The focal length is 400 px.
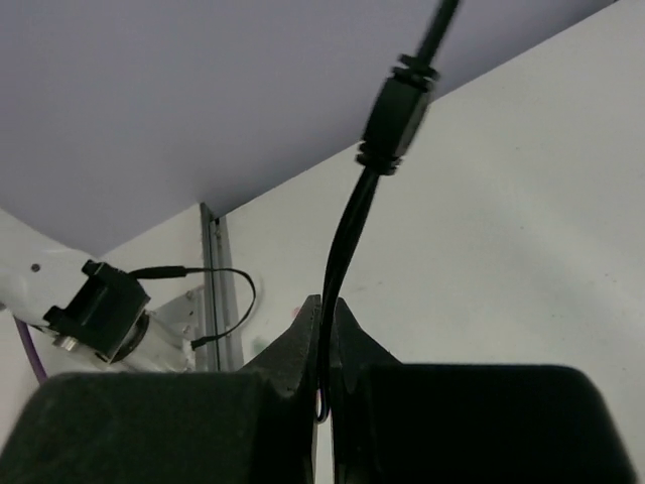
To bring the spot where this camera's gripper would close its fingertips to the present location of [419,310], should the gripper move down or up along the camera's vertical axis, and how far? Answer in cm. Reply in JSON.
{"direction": "down", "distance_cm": 4.0}

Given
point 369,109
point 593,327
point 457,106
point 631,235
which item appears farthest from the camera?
point 369,109

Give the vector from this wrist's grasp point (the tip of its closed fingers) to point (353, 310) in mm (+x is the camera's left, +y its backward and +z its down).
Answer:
(-29, -267, 45)

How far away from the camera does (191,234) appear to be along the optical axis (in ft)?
2.00

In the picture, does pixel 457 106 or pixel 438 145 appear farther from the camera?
pixel 457 106

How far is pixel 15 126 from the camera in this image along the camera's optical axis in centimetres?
51.7

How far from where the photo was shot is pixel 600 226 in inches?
14.38

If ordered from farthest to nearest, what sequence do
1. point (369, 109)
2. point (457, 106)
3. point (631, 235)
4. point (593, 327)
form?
point (369, 109)
point (457, 106)
point (631, 235)
point (593, 327)

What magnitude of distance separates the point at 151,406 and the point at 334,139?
628 millimetres

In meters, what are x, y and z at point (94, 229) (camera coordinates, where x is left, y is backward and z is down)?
(0.381, -0.643, -0.025)

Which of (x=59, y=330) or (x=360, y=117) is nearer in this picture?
(x=59, y=330)

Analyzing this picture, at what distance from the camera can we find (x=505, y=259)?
383mm

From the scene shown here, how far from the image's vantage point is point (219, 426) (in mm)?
32

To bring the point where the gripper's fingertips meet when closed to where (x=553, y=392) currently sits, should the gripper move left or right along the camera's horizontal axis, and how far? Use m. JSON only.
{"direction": "right", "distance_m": 0.021}

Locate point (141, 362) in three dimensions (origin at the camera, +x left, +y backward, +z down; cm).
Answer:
(18.8, -39.9, 11.9)

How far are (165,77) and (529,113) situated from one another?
474 millimetres

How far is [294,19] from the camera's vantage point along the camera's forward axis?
512 millimetres

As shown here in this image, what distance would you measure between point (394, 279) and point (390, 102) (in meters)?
0.34

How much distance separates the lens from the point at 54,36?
0.46 m

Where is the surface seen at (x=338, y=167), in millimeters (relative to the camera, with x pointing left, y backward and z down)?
(-16, -589, -114)

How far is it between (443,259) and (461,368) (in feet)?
1.28

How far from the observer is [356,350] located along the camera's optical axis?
0.09m

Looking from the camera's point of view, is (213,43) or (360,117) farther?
(360,117)

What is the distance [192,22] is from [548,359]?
0.53 m

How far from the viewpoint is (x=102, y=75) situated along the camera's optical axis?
500 mm

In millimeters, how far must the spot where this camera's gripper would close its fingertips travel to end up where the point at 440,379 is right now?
116

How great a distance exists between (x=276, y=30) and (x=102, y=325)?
412 millimetres
